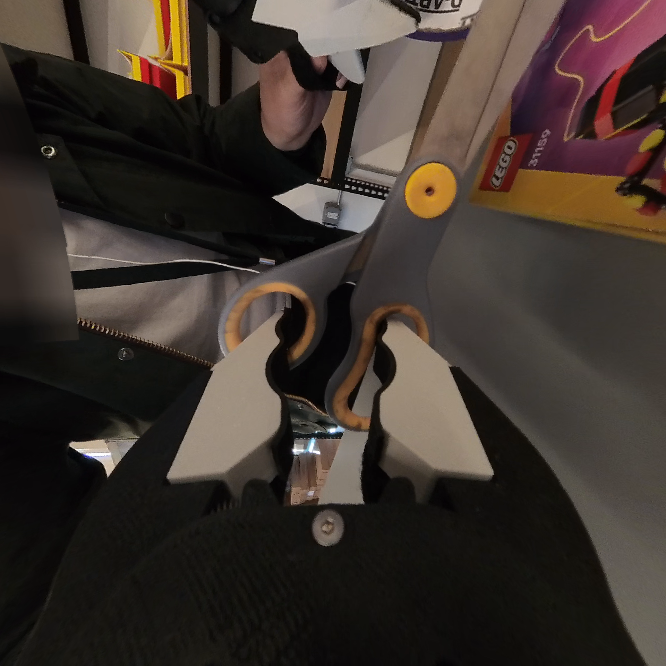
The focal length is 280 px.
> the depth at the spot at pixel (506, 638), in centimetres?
3.9
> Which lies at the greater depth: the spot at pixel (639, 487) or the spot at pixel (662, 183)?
spot at pixel (639, 487)
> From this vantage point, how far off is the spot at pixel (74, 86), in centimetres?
28.8
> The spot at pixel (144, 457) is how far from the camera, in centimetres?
6.6
